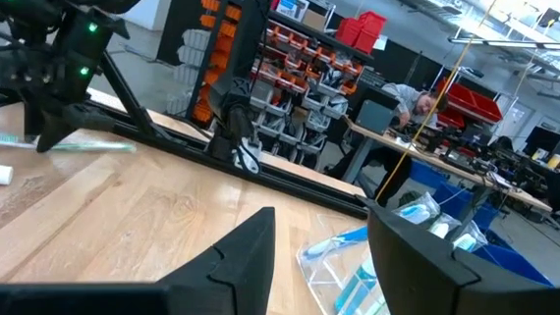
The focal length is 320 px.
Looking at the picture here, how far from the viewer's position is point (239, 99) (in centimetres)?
58.2

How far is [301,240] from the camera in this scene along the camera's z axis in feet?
1.709

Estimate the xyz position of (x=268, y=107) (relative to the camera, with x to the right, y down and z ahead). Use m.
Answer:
(-0.075, -0.348, 2.229)

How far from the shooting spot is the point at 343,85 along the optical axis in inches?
86.30

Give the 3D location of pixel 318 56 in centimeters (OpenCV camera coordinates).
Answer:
(26.4, -67.9, 213.7)

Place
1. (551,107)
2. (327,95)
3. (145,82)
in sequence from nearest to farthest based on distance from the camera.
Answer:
(327,95) → (145,82) → (551,107)

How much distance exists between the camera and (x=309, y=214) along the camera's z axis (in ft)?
2.024

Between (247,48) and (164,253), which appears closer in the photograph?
(164,253)

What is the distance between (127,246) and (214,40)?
235.5 cm

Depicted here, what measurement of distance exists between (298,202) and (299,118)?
5.681 feet

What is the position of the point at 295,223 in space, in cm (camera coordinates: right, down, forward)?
(2.8, 11.8, 56.5)

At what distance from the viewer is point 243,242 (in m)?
0.075

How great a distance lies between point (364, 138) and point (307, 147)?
45.6cm

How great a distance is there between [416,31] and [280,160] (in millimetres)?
4619

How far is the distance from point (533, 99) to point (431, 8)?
2.041m

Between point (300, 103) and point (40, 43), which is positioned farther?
point (300, 103)

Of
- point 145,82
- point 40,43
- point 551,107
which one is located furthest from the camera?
point 551,107

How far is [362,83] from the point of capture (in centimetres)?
220.1

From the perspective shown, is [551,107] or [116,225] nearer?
[116,225]

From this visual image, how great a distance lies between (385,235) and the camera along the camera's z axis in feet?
0.287

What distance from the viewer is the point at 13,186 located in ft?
1.274

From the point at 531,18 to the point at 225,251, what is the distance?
17.605ft

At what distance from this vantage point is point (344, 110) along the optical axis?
222.3cm
